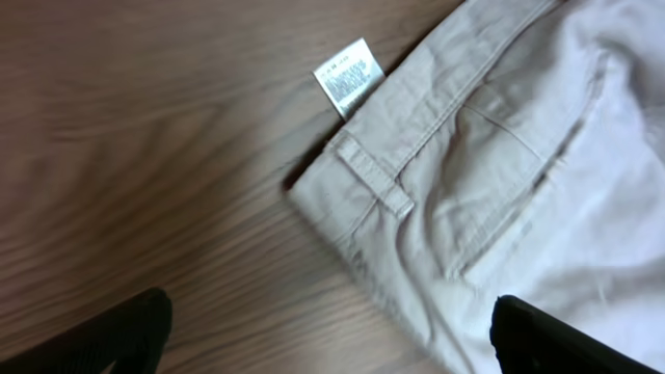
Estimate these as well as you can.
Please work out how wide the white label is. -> 38 millimetres.
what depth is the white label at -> 203 millimetres.
